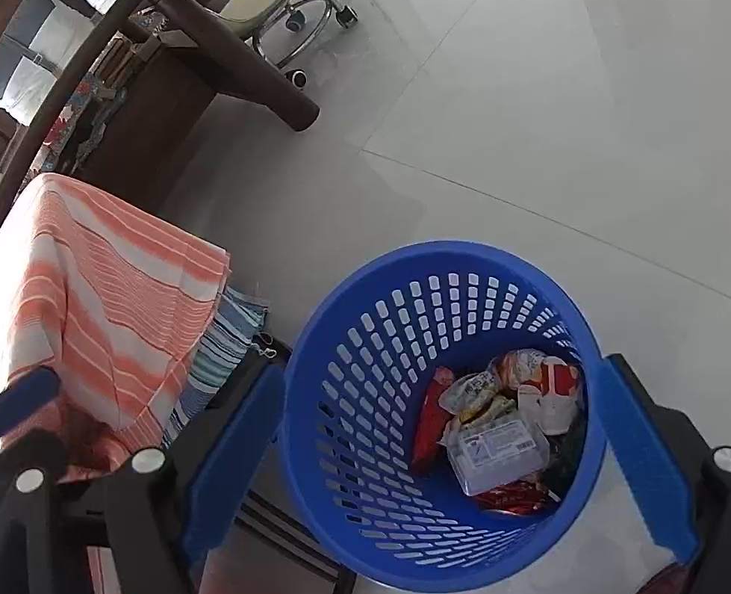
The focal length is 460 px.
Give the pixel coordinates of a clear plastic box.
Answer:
(496,446)

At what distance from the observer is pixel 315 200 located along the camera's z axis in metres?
0.833

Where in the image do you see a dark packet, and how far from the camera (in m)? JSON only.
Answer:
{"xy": [567, 462], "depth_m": 0.409}

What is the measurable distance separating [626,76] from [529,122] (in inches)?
6.99

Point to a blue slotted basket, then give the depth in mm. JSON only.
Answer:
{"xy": [346, 428], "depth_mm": 422}

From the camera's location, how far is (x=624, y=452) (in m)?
0.091

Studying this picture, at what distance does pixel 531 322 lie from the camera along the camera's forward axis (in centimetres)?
41.7

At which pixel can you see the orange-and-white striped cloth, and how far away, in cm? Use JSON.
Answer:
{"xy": [100, 294], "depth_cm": 37.1}

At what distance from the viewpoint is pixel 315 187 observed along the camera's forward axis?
2.778ft

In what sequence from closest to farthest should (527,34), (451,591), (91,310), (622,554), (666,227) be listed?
(451,591) → (91,310) → (622,554) → (666,227) → (527,34)

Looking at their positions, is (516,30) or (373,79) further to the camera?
(373,79)

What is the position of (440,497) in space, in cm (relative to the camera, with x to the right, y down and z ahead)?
(7.5, 21.8, 46.1)

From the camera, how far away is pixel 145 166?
1019mm

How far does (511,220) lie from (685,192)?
0.243m

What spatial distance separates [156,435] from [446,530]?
28.2 cm

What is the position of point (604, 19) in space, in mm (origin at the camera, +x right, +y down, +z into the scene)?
(406, -484, 616)

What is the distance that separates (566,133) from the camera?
593 mm

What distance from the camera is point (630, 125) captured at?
537 millimetres

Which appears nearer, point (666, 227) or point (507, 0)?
point (666, 227)

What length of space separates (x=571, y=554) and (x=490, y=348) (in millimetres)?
261

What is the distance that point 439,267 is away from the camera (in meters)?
0.362
